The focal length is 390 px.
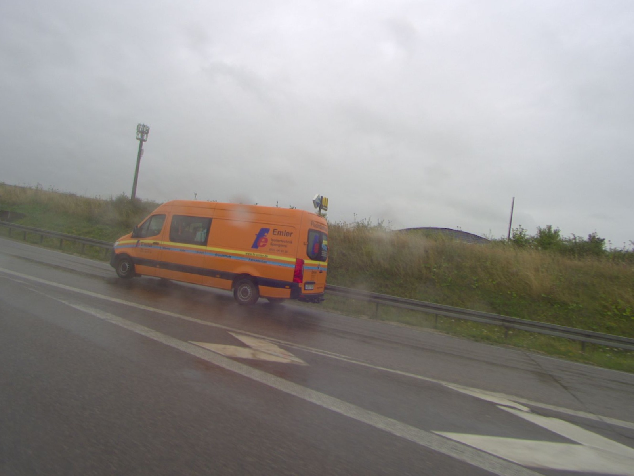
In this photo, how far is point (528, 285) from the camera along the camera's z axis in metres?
15.9

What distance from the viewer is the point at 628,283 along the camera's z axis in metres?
15.8

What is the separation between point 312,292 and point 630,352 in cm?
1122

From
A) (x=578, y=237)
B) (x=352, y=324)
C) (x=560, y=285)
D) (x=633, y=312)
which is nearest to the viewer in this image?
(x=352, y=324)

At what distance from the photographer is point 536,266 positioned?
660 inches

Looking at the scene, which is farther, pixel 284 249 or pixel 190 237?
pixel 190 237

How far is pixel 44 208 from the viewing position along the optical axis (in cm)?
3179

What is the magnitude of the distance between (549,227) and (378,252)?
1496 cm

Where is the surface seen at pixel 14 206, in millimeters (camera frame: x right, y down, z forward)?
(-26486, -2686, 33917)

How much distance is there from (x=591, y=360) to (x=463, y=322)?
4517 millimetres

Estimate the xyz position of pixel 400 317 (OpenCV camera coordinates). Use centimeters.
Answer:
(267, 245, 1251)

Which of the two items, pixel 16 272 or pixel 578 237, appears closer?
pixel 16 272

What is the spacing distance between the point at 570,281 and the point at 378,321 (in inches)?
383

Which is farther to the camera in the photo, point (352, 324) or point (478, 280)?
point (478, 280)

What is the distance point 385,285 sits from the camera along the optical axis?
16722 millimetres

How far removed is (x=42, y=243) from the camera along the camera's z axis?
20612mm

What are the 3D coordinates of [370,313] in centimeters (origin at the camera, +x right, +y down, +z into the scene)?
(173, 237, 1260)

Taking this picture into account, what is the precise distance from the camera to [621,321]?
14.2 metres

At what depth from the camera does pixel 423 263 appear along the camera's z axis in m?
17.4

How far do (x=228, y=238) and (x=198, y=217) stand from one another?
1.19m

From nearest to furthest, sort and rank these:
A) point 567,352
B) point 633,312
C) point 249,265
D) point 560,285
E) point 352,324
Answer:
point 352,324 < point 249,265 < point 567,352 < point 633,312 < point 560,285

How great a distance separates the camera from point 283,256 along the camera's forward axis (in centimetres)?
985

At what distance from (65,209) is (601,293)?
112 ft
